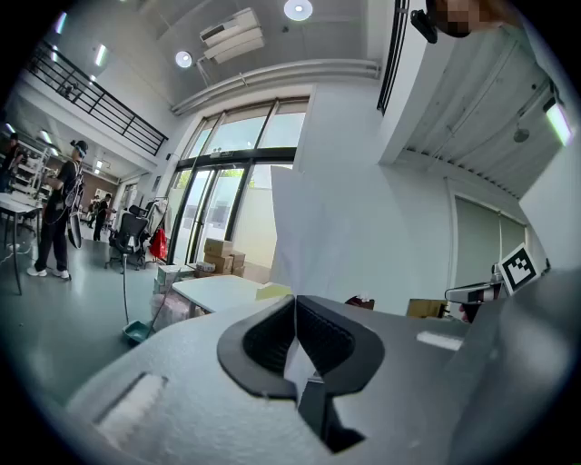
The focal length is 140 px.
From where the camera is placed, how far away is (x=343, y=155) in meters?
1.667

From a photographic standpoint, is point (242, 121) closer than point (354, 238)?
No

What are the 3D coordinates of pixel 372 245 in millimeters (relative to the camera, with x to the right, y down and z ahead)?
(904, 174, 1410)

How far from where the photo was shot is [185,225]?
248.3 centimetres

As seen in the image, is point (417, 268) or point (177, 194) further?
point (177, 194)

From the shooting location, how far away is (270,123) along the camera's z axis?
2469 millimetres

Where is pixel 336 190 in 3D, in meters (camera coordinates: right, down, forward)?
(0.543, -0.493, 1.610)

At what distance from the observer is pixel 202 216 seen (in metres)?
2.354

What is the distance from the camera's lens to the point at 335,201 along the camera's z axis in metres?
1.591

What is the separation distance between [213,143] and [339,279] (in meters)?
3.907

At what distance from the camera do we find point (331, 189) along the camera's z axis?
64.03 inches

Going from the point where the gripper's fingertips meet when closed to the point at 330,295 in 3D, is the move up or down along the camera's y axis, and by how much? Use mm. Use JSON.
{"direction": "down", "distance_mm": 674}

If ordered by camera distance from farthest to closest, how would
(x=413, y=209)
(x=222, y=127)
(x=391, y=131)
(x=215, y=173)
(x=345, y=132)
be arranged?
1. (x=222, y=127)
2. (x=215, y=173)
3. (x=345, y=132)
4. (x=413, y=209)
5. (x=391, y=131)

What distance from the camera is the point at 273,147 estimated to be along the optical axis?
2.214m

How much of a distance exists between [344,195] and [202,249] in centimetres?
251.6

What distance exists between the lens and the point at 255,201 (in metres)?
2.217

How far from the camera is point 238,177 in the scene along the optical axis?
2383 millimetres

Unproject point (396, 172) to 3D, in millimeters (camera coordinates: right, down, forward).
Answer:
(1365, -764, 1469)

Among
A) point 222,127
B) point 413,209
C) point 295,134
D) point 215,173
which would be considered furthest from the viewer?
point 222,127

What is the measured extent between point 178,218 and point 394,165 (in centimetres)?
408.2

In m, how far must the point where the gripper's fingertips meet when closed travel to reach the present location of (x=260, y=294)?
0.750

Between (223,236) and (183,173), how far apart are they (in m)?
2.378

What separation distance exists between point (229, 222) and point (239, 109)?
3329 millimetres

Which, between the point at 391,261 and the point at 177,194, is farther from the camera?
the point at 177,194

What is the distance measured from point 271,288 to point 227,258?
2.584 ft

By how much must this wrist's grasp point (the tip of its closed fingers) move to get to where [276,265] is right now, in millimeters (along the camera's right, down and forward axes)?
(-194, 367, 1477)

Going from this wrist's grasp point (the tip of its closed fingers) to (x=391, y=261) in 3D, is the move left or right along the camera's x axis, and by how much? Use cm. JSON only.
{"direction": "right", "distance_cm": 111.3}
